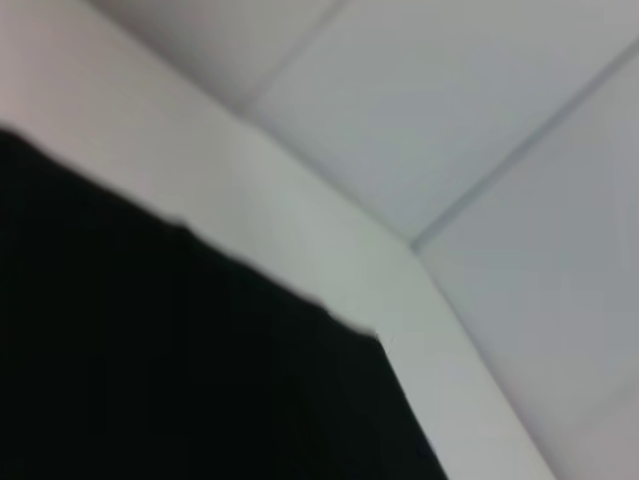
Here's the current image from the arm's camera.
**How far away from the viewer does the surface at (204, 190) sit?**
73.2 cm

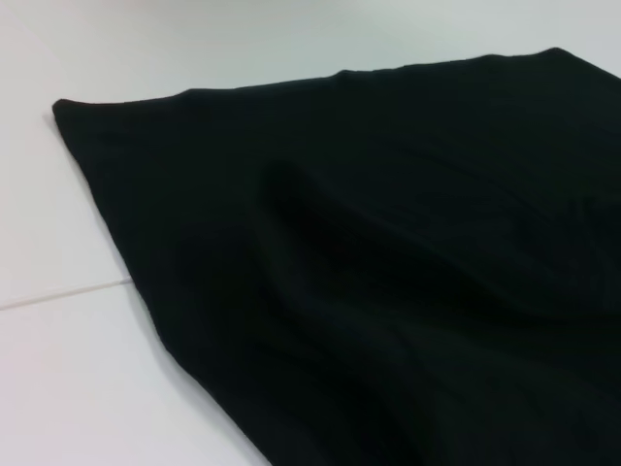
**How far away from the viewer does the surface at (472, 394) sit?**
24.9 cm

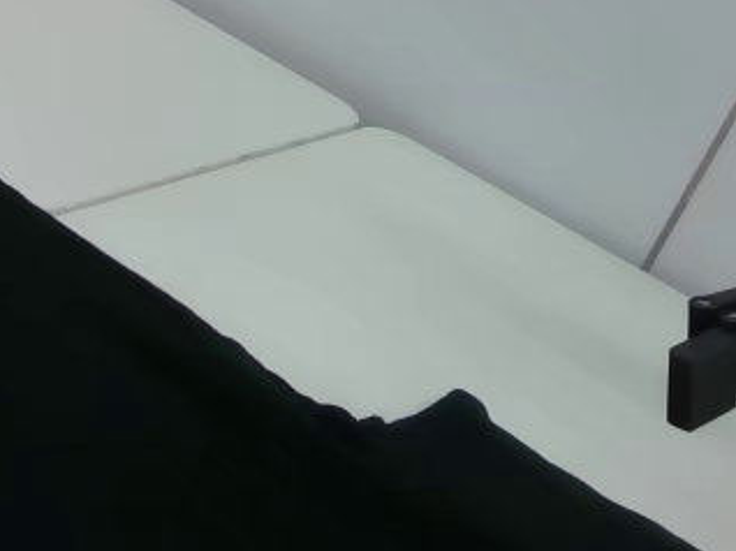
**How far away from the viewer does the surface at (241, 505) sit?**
46.1 cm

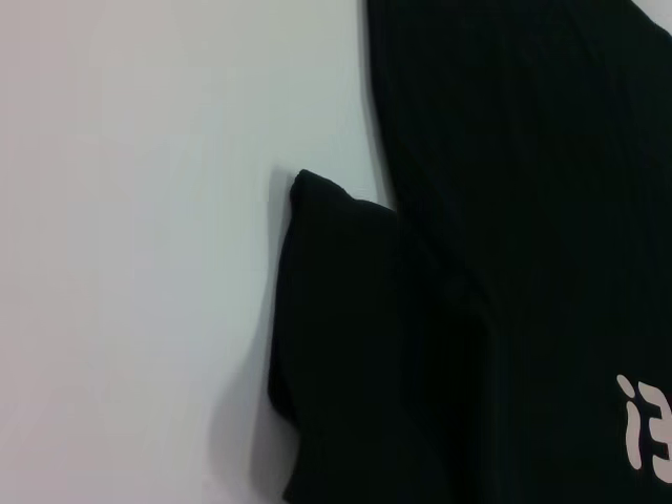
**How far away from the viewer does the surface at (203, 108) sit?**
24.0 cm

